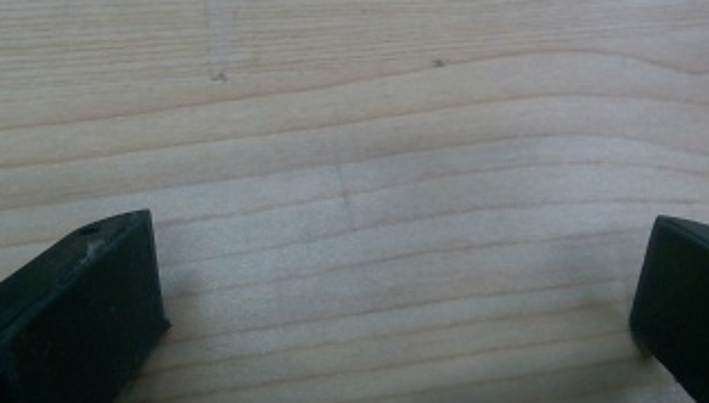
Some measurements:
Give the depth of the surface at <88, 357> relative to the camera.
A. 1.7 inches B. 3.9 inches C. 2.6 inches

C. 2.6 inches

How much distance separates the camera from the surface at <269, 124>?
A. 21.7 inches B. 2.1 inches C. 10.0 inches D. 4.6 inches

D. 4.6 inches

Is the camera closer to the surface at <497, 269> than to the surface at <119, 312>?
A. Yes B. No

B. No

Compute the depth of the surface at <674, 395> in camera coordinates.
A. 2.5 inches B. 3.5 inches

B. 3.5 inches

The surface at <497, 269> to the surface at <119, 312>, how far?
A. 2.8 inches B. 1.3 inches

A. 2.8 inches

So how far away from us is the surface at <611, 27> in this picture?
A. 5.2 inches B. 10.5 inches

A. 5.2 inches

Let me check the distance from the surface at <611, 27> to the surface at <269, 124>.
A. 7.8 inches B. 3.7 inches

B. 3.7 inches

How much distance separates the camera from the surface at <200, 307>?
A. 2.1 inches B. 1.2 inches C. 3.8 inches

C. 3.8 inches

